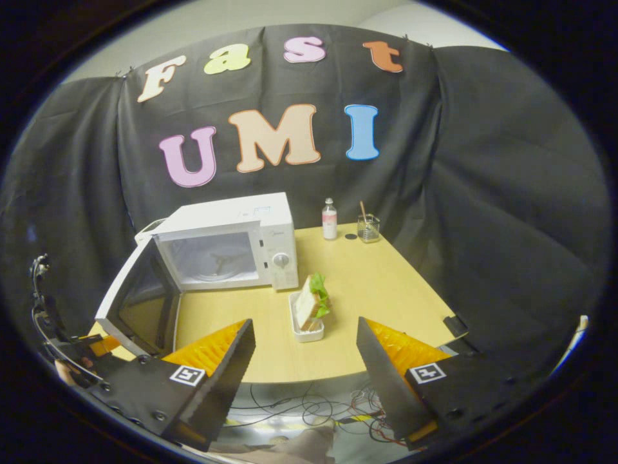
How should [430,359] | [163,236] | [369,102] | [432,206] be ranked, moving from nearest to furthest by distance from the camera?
[430,359] < [163,236] < [369,102] < [432,206]

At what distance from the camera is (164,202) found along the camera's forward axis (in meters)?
0.834

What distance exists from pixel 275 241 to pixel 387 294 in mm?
361

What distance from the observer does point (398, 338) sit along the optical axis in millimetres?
104

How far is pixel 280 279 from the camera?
0.562 meters

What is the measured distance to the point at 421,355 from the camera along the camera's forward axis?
0.081 metres

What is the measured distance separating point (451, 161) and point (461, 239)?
423mm

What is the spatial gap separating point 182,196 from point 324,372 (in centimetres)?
96.9

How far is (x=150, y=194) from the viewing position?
798mm

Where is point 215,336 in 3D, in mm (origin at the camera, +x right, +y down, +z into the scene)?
(-59, 75, 105)

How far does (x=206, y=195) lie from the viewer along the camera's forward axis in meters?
0.852

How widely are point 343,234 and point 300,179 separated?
13.19 inches

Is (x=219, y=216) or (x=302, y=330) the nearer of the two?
(x=302, y=330)

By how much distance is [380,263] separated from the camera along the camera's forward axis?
694mm

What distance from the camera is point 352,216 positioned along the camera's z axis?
0.986 meters

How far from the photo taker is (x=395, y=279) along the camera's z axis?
60.4cm

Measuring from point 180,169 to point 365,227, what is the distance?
87.8 centimetres

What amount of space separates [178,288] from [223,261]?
0.194 m

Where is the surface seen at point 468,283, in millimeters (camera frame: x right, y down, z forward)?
(787, 275, 748)

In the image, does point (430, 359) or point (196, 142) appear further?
point (196, 142)

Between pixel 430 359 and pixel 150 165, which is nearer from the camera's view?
pixel 430 359

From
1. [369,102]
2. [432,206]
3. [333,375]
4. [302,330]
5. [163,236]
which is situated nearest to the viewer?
[333,375]

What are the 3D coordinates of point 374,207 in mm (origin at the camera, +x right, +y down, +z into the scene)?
(323, -139, 966)
